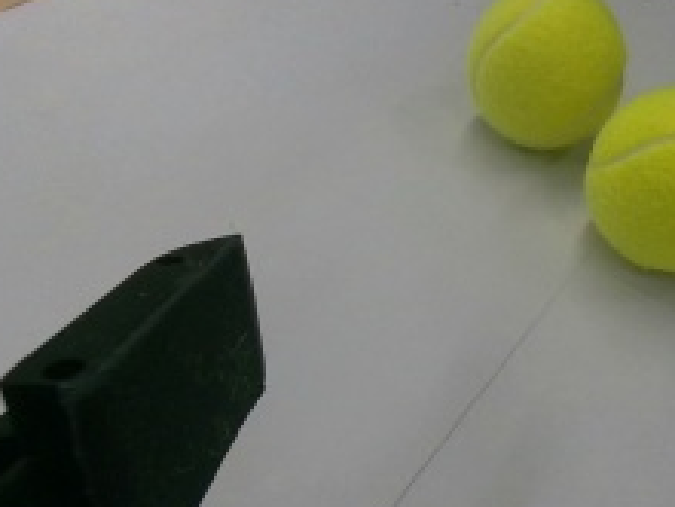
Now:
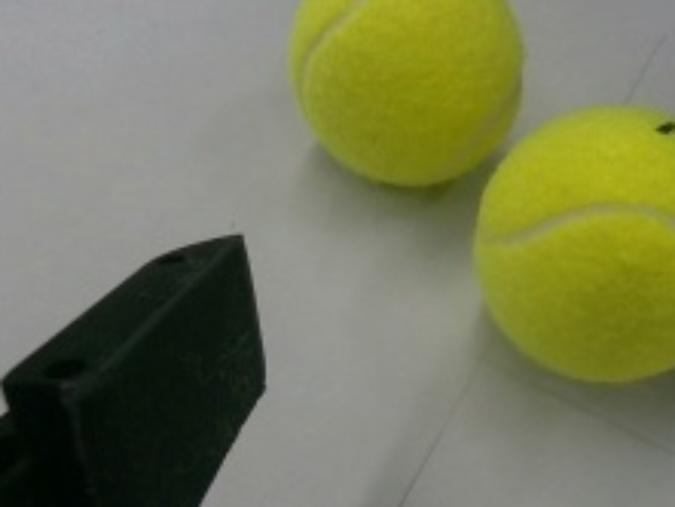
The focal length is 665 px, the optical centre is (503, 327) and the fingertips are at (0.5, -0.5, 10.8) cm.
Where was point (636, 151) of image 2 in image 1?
out of view
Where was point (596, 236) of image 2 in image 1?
[669, 155]
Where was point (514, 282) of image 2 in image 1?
[613, 187]
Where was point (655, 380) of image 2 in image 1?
out of view
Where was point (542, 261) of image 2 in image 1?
[632, 171]
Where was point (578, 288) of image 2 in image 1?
[655, 187]
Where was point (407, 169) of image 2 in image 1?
[543, 131]
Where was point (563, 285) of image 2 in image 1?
[645, 186]
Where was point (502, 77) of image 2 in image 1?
[611, 71]
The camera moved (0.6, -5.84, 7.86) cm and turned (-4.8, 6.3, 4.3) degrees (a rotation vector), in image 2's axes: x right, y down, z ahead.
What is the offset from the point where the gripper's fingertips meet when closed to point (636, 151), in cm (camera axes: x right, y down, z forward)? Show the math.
Match in image 1: out of view, so can't triangulate
Estimated depth ~ 13.8 cm
Right of the camera = (x - centre x) * depth / focal length = (636 - 503) * 13.8 / 665 = 2.8 cm
Down from the camera = (y - centre y) * depth / focal length = (151 - 327) * 13.8 / 665 = -3.7 cm
From the fingertips = (right, down, depth) - fingertips = (2.8, -3.7, 13.8) - (0.5, -0.5, 10.8) = (2.3, -3.2, 3.0) cm
Is that point where the fingertips would close? no
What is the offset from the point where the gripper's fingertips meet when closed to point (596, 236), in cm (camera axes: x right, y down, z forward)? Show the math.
Match in image 1: (669, 155)
Lens distortion: small
Corrected for the turn = (669, 155) rotated by (4.8, -6.3, -4.3) degrees = (581, 89)
Disparity in y = 89 - 236 = -147 px
Pixels from centre = 89 - 327 = -238 px
Depth = (focal length * move down - pixels from centre * move ahead) / disparity = (665 * (-5.84) - (-238) * 7.86) / (-147) = (-3883.6 - (-1870.68)) / (-147) = -2012.92 / (-147) = 13.7 cm
Right of the camera = (x - centre x) * depth / focal length = (596 - 503) * 13.7 / 665 = 1.9 cm
Down from the camera = (y - centre y) * depth / focal length = (236 - 327) * 13.7 / 665 = -1.9 cm
From the fingertips = (right, down, depth) - fingertips = (1.9, -1.9, 13.7) - (0.5, -0.5, 10.8) = (1.4, -1.4, 2.9) cm
Is that point where the fingertips would close? no
